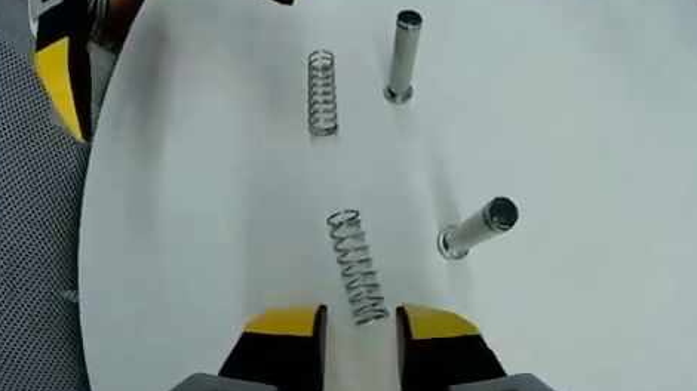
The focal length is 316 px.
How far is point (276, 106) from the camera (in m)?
0.184
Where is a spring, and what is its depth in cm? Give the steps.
Location: (357, 267)
Opposite edges: (340, 210), (372, 322)
Apparent size = √((372 - 340)² + (322 - 210)²) = 116 px
Actual size ≈ 5.6 cm
Depth = focal length × actual size / apparent size = 316 × 5.6 / 116 = 15.3 cm
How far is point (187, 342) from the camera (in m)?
0.126
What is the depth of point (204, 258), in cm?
14.5
